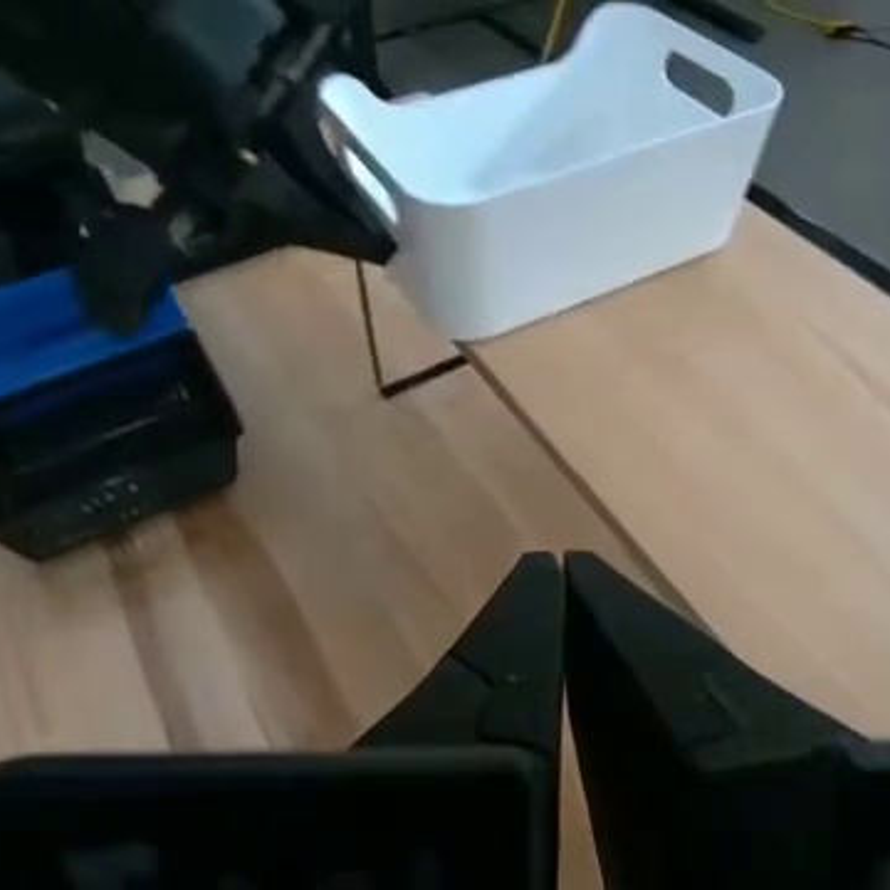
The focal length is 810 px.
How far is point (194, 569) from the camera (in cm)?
48.3
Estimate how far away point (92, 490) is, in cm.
50.9
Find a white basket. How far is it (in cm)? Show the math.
Location: (555, 181)
Edges: (381, 213), (774, 111)
Size in the image = sqrt((774 - 381)^2 + (213 - 111)^2) = 406 px
Actual size: about 18.9 cm
Distance from the camera = focal length * actual size / size in the image = 810 * 18.9 / 406 = 37.7 cm
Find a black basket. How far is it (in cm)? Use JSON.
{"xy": [92, 453], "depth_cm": 54.2}
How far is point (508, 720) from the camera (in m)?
0.062
